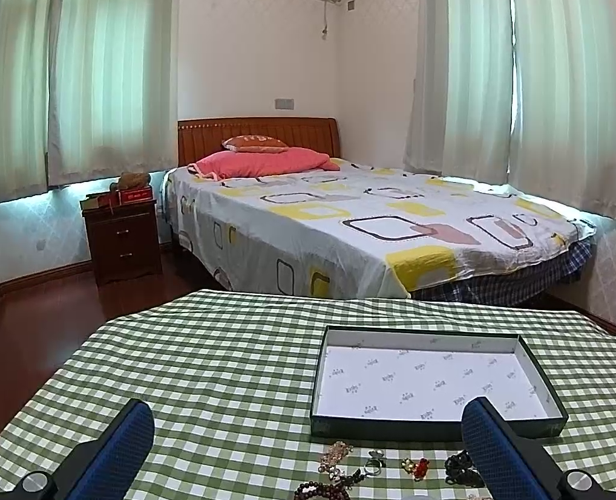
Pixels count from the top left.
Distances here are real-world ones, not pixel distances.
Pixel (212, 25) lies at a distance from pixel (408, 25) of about 1.4 metres.
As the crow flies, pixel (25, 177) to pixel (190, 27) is 1.5 metres.
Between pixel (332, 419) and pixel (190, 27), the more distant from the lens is pixel (190, 27).
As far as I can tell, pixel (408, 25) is 2.3 metres from the camera.
